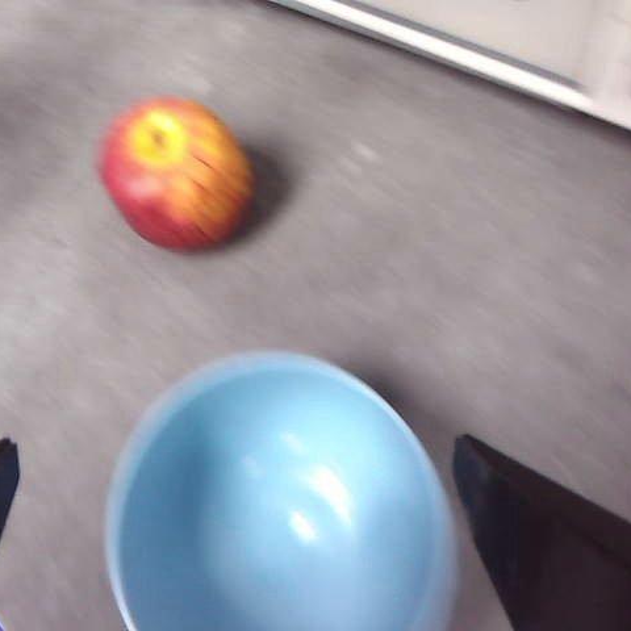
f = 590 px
> Hooking the apple and towing it rightward across the picture would take it which way, away from the centre or toward the centre?
toward the centre
> Suppose someone pokes the apple so it slides left in the picture; does it go toward the centre or away from the centre of the frame?
away from the centre
